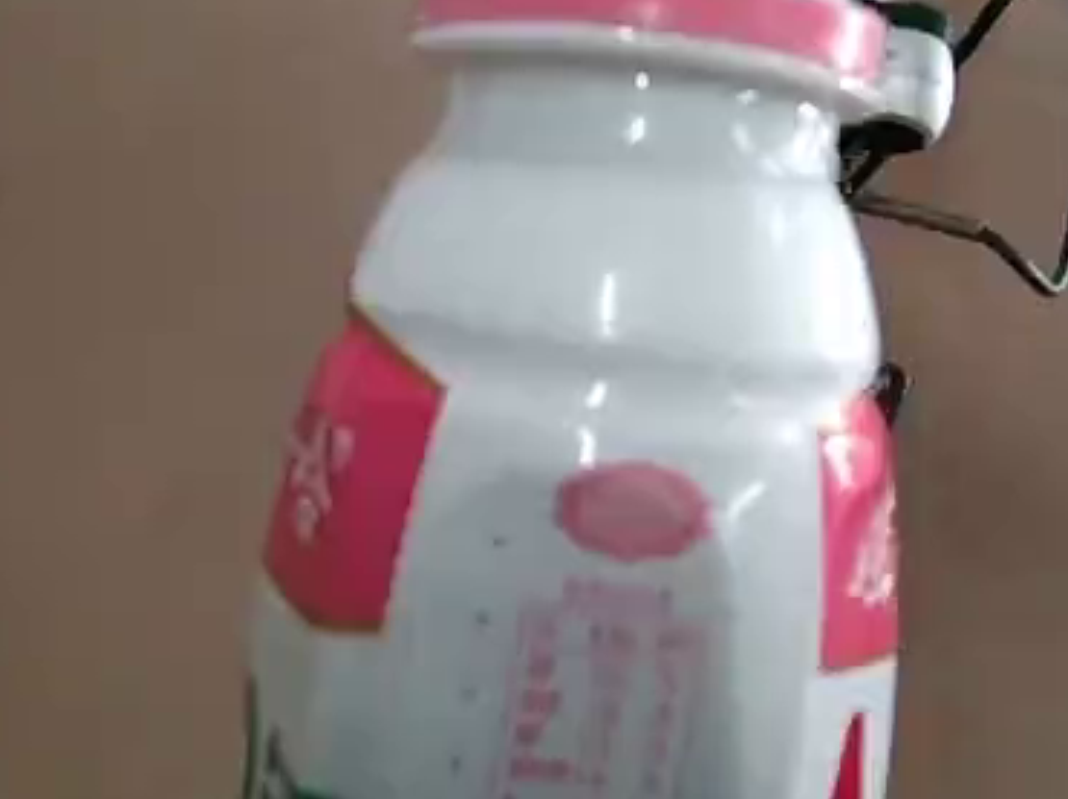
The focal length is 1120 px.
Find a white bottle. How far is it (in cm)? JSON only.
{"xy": [584, 494], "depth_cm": 8.5}
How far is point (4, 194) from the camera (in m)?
0.48
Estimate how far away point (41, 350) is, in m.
0.42
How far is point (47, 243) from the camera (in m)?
0.46
